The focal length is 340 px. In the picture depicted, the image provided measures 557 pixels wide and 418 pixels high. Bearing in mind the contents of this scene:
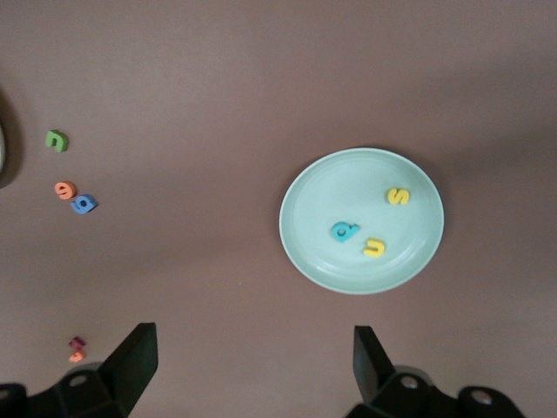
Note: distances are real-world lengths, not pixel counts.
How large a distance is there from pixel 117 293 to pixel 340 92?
1.524ft

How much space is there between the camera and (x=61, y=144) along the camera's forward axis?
1.464ft

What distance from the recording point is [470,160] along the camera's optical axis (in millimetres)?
387

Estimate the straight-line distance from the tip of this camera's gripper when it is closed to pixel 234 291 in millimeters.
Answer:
361

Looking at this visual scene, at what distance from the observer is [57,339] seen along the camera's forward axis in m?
0.617

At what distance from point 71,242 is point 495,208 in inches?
23.68

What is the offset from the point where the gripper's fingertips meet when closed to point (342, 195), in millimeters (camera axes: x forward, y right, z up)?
(259, 88, 78)

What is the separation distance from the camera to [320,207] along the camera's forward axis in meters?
0.434

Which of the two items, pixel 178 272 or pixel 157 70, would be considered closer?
pixel 157 70

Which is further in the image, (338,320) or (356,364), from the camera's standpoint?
(338,320)

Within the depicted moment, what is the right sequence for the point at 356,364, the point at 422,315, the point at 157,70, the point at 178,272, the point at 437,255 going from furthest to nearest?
the point at 178,272 > the point at 422,315 > the point at 437,255 > the point at 157,70 > the point at 356,364

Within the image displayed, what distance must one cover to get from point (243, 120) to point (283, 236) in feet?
0.498

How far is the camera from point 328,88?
379mm

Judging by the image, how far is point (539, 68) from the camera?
1.120 ft

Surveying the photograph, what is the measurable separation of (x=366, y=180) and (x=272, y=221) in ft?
0.442

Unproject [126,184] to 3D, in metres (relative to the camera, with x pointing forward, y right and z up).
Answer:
(0.466, -0.214, 0.036)

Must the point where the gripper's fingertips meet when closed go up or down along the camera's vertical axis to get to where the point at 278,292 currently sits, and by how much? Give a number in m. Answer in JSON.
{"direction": "down", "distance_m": 0.062}

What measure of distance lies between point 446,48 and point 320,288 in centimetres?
33.6

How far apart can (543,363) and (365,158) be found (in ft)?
1.333

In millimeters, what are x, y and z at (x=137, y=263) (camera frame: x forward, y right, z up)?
(520, -221, -82)

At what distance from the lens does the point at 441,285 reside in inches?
18.01

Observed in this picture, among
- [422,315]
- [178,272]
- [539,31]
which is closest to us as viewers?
[539,31]

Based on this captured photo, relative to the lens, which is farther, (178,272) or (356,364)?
(178,272)

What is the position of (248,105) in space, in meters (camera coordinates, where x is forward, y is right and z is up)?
(0.399, -0.038, 0.124)

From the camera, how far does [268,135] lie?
1.344 ft

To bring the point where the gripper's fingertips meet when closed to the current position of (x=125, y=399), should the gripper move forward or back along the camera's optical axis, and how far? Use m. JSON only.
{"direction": "back", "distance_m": 0.044}

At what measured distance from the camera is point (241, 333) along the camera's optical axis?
1.796 feet
